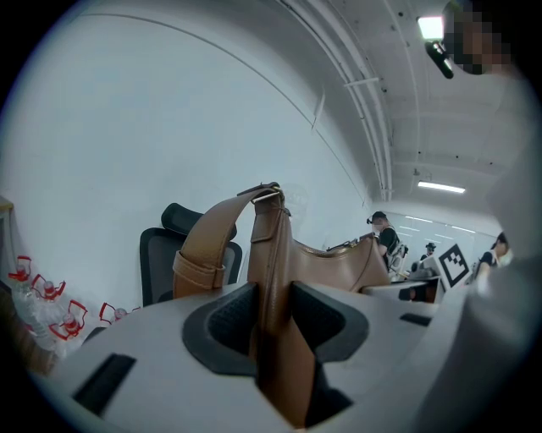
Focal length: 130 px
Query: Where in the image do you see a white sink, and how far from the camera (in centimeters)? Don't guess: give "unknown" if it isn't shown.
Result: unknown
Query: From the camera, how far is the spot at (x=301, y=160)?
Result: 113.9 centimeters
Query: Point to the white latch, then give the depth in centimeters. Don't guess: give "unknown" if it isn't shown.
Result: unknown
Query: Give a pixel on the brown strap, and its distance along the optical axis in centimeters. Don't guess: give "unknown" if it isn't shown.
Result: (x=212, y=232), 8.5 centimeters
Query: What is the distance between the spot at (x=157, y=181) and the spot at (x=205, y=183), measured point to point?
Result: 25.5 centimeters
